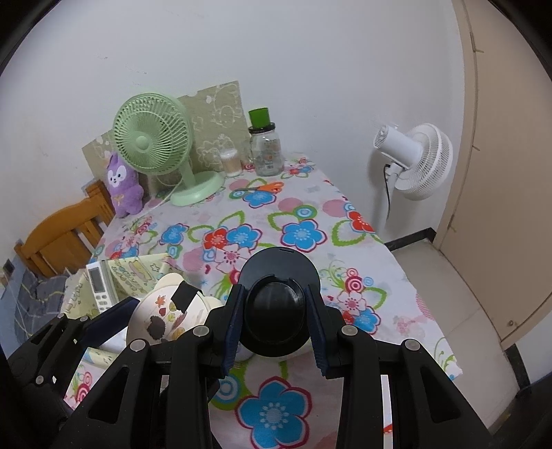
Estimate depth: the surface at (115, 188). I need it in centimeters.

The camera is separated from the surface at (115, 188) by 52.0 centimeters.

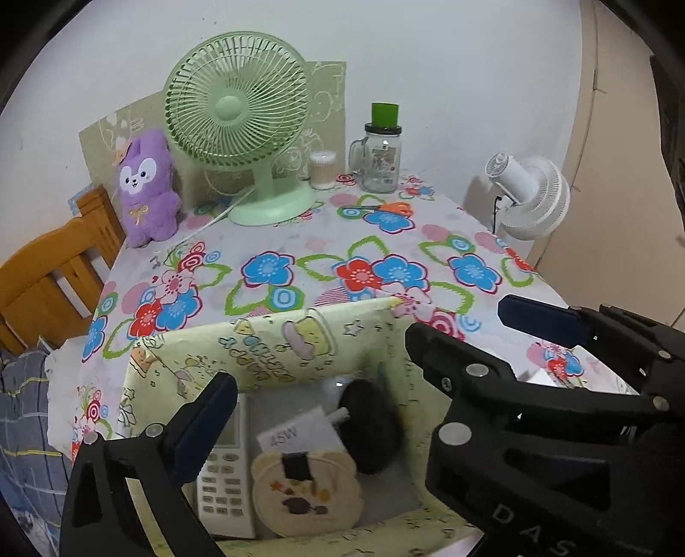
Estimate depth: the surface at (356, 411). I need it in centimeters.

The camera is separated from the surface at (356, 411) by 18.1 centimeters.

